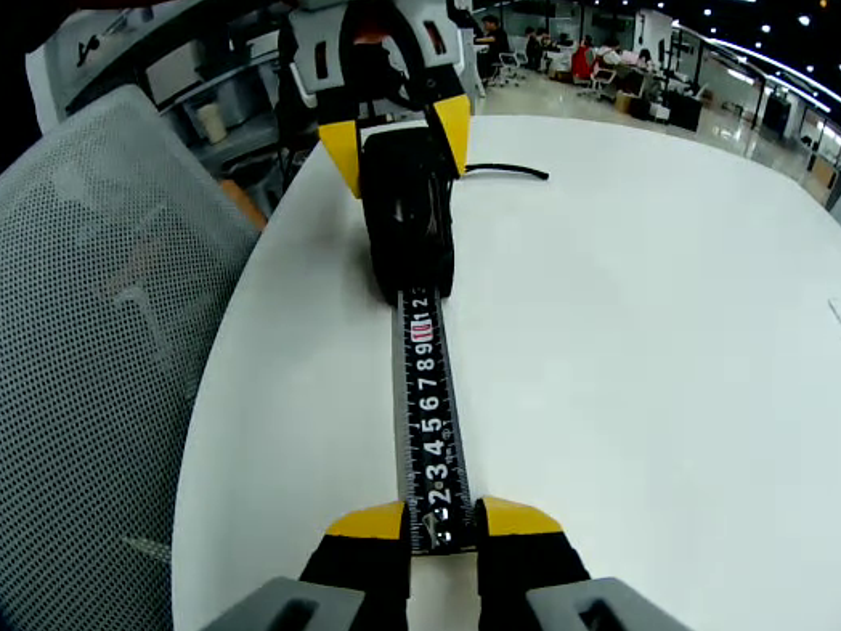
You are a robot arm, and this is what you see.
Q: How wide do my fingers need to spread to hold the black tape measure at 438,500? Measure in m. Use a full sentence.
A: The black tape measure at 438,500 measures 0.022 metres across.
